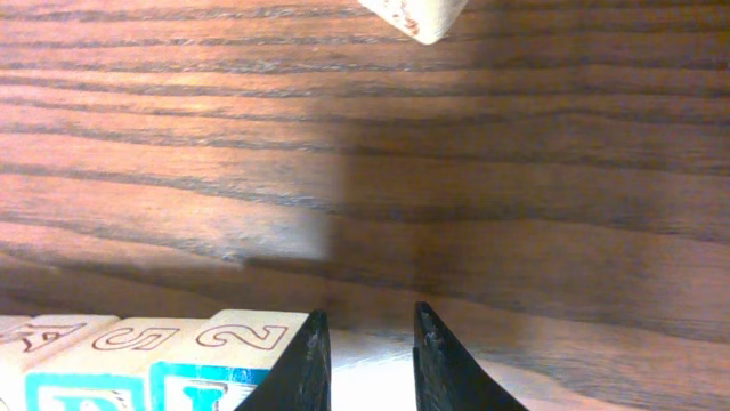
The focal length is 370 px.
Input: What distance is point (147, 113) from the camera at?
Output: 10.5 cm
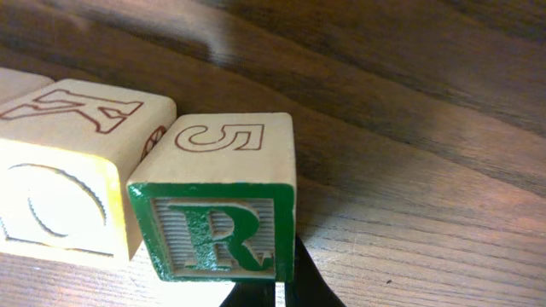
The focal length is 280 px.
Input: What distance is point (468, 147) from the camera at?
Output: 7.5 cm
